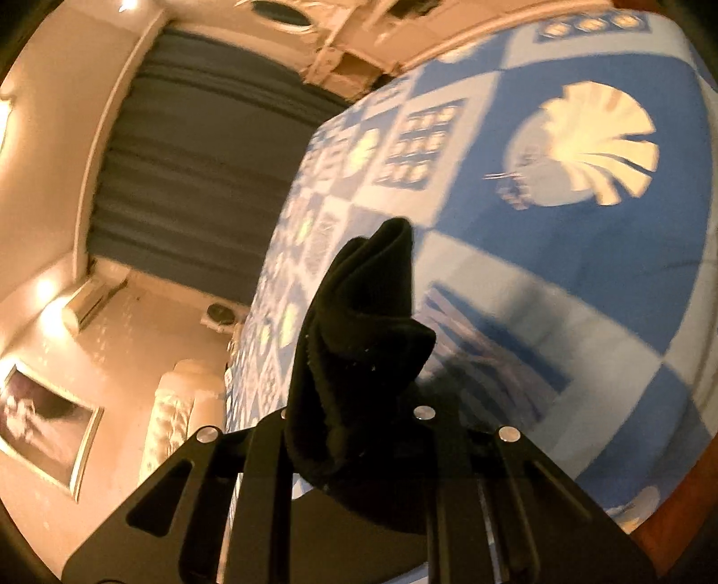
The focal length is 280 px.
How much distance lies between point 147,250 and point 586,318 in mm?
3663

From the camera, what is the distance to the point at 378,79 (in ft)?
6.61

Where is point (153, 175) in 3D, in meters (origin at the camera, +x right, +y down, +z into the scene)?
(-2.285, -1.288, 2.242)

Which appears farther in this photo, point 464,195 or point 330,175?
point 330,175

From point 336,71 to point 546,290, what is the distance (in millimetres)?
2666

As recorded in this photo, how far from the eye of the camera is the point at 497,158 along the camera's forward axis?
21.7 centimetres

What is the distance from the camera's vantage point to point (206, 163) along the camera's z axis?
240.5 centimetres

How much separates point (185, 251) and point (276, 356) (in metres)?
2.77

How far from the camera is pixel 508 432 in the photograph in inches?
2.69

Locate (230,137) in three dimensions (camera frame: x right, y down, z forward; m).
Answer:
(-1.368, -1.631, 2.374)

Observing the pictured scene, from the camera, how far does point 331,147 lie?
2.870ft

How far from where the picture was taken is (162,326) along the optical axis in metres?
2.52

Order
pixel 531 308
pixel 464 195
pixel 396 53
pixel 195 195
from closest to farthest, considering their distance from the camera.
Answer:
pixel 531 308 → pixel 464 195 → pixel 396 53 → pixel 195 195

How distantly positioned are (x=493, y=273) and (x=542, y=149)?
118 millimetres

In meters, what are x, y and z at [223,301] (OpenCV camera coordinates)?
(-1.678, 0.118, 3.158)

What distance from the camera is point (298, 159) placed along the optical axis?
106.75 inches

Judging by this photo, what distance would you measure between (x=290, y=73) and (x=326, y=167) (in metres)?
2.50

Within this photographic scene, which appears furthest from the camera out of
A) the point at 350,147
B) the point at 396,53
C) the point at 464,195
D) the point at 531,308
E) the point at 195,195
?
the point at 195,195

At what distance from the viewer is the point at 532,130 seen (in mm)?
181

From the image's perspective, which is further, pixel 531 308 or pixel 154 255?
pixel 154 255

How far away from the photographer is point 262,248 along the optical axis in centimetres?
300.7

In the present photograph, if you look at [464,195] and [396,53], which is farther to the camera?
[396,53]

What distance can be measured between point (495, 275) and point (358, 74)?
8.637ft
